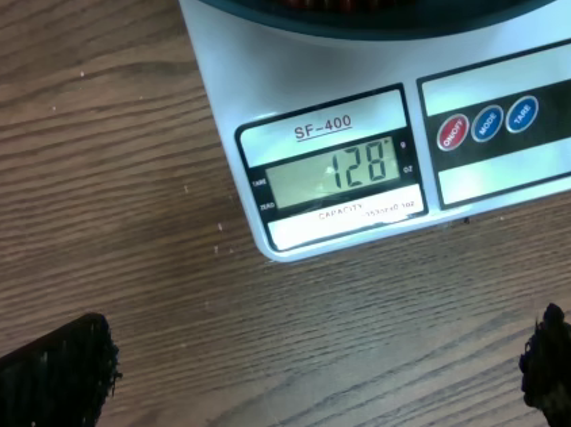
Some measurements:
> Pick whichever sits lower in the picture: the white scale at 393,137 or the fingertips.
the fingertips
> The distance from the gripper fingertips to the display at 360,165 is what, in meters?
0.095m
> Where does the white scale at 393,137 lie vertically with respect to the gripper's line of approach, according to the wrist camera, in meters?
up: 0.012m
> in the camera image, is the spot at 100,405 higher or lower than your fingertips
lower
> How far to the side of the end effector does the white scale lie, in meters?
right: 0.026m
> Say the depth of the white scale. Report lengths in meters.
0.176m
